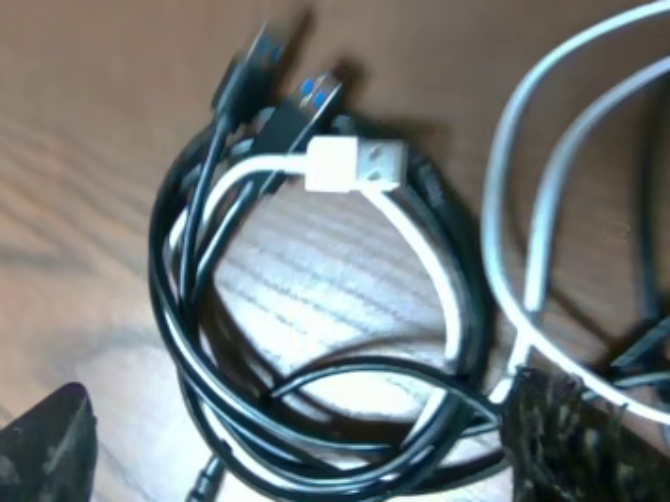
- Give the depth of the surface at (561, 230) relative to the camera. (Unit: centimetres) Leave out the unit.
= 17
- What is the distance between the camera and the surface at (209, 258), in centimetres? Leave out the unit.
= 19
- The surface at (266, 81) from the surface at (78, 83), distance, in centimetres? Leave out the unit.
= 8
